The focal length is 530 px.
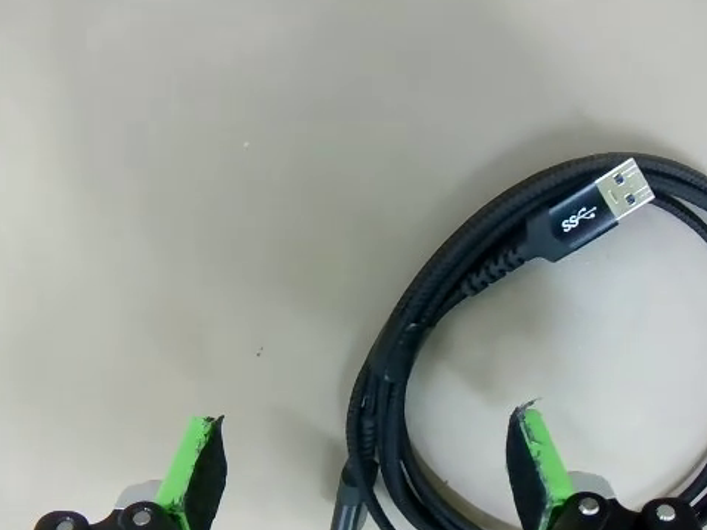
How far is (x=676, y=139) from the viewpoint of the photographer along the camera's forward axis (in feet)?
0.451

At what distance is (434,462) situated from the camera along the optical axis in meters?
0.179

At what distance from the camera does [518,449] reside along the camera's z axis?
12.2 cm

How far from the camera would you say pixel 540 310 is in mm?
158

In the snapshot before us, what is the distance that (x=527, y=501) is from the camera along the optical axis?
0.362ft

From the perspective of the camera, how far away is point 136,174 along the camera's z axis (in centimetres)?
15.6

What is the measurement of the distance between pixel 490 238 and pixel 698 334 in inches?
3.52

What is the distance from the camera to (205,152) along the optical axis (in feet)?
0.499

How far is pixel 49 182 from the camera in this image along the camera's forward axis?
6.25 inches

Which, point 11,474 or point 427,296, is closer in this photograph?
point 427,296

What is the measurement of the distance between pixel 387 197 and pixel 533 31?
6.4 centimetres

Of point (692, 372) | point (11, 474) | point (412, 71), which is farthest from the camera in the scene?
point (11, 474)

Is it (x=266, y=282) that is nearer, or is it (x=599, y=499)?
(x=599, y=499)

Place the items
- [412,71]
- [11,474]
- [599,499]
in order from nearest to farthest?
[599,499] → [412,71] → [11,474]

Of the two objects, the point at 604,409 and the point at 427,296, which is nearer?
the point at 427,296

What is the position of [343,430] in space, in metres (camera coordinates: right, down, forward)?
(-0.004, 0.057, 0.178)

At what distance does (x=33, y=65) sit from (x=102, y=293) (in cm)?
8.2

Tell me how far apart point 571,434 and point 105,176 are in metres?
0.181

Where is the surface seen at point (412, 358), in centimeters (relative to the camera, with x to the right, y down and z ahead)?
(1.7, 2.7, 15.1)

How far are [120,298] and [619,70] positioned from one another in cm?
17.4

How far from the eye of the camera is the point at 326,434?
179mm

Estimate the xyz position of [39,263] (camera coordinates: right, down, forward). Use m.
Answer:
(-0.113, -0.001, 0.169)

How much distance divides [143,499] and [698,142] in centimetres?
17.7
